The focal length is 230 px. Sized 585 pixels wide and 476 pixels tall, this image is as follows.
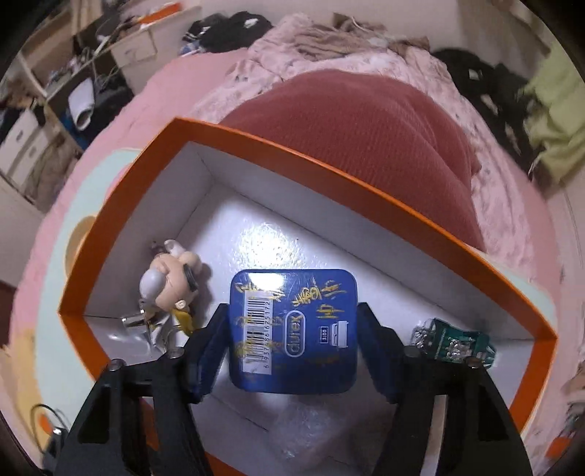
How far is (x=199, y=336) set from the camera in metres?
0.086

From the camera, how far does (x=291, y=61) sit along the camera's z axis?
556mm

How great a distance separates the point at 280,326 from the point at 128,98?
5.696ft

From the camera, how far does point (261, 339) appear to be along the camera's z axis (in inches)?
4.07

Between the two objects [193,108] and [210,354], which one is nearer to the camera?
[210,354]

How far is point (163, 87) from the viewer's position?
0.635 metres

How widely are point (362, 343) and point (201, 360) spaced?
0.070 metres

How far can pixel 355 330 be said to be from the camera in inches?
4.04

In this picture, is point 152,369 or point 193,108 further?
point 193,108

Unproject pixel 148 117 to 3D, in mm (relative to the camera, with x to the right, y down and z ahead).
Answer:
(-487, -445, 558)

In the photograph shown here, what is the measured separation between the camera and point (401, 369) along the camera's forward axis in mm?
64

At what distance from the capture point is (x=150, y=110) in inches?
22.67

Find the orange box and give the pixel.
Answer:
[366, 183]

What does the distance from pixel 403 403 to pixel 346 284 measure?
6.7cm

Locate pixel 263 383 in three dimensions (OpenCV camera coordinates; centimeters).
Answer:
(-1.4, 6.7, 9.8)

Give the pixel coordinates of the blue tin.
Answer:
[293, 330]

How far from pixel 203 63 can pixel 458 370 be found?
1.168 m

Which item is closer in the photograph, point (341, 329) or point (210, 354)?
point (210, 354)

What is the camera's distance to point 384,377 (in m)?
0.068
